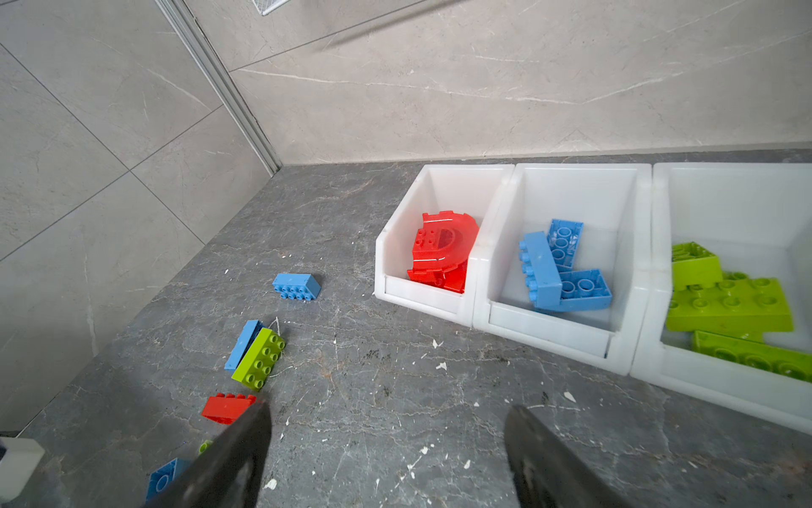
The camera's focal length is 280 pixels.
1. If y coordinates were measured upward from the bottom edge of the photo, which of the lime green brick seen at [252, 373] or the blue brick seen at [542, 279] would have the smaller y?
the lime green brick
2. Using screen coordinates where y increases downward, is the dy needed to move a cursor from the blue brick seen at [542, 279] to the lime green brick seen at [252, 373] negative or positive?
positive
3. Under the rule 'ignore the blue lego seen at [297, 286] unless it is the farther of it and the blue brick seen at [542, 279] from the lens', is the blue lego seen at [297, 286] ignored?
no
4. To crop away whatever lies beyond the lime green brick seen at [252, 373], on the side opposite the blue brick seen at [542, 279], which edge of the image would you trim, left or right?
left
5. To turn away from the blue brick seen at [542, 279], should the wrist camera pan right or left?
left
